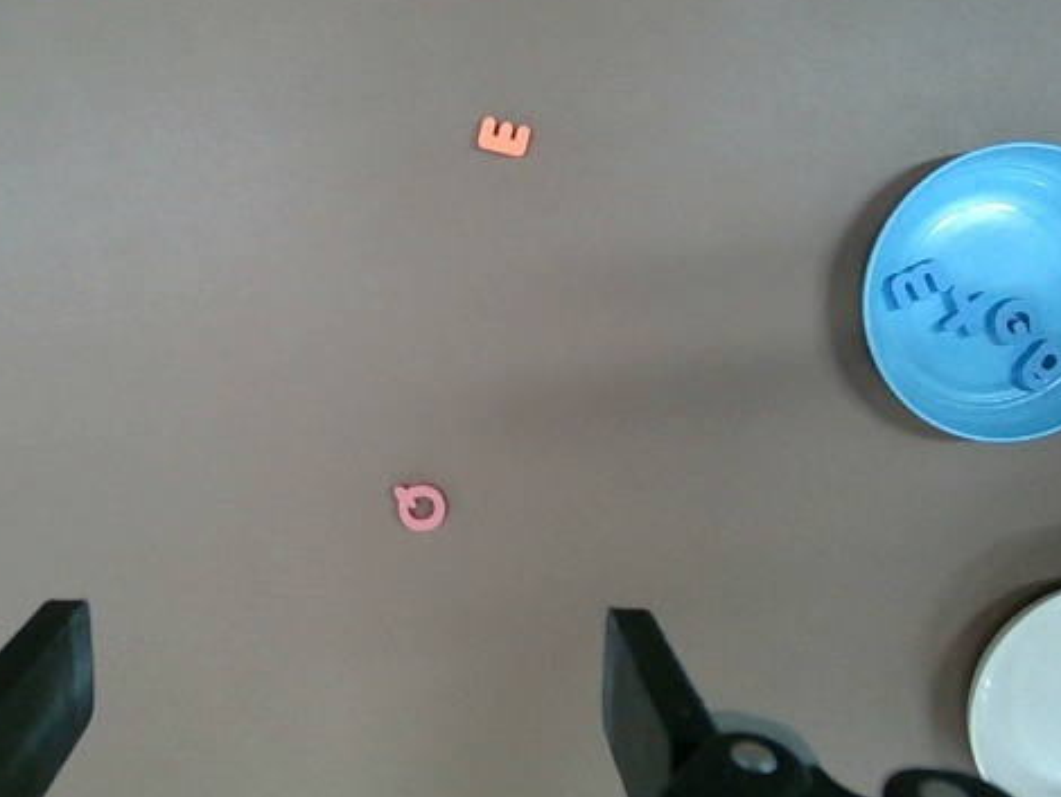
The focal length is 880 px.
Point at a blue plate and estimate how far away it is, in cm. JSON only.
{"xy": [992, 281], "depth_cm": 59.0}
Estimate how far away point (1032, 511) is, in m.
0.615
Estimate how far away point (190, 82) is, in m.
0.583
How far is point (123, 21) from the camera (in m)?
0.578
